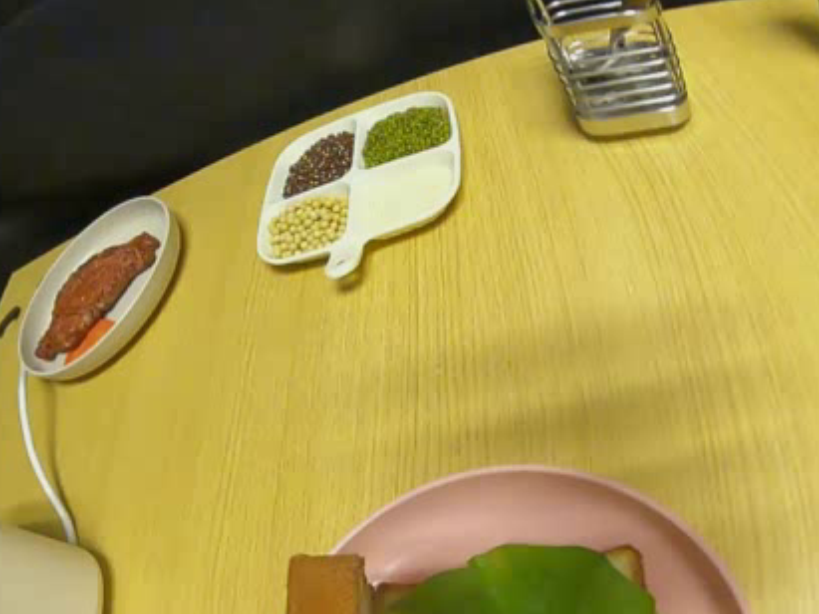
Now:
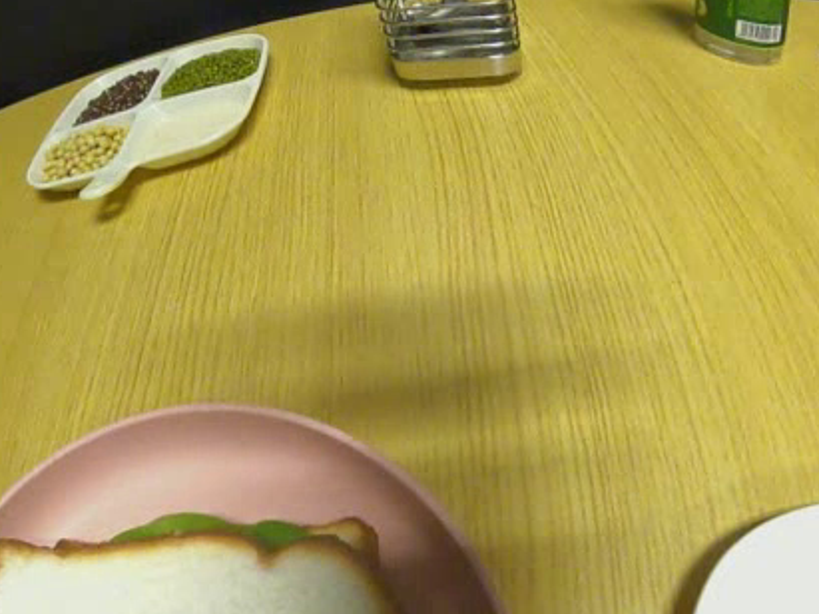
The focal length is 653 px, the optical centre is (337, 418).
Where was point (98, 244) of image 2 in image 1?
[347, 315]
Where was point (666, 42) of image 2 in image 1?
[805, 64]
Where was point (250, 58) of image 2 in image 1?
[438, 119]
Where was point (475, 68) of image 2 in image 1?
[653, 120]
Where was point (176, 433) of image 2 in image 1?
[474, 490]
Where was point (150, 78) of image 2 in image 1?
[345, 143]
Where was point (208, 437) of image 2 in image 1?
[502, 492]
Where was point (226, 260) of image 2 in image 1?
[474, 325]
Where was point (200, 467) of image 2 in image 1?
[491, 515]
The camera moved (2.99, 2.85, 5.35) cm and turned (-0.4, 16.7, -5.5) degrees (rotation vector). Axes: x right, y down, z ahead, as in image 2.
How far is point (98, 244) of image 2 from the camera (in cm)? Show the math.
Match in image 1: (347, 315)
Lens distortion: too large to triangulate
Estimated depth ~ 33.3 cm
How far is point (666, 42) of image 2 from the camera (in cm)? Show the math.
Match in image 1: (805, 64)
Lens distortion: too large to triangulate
Estimated depth ~ 30.5 cm
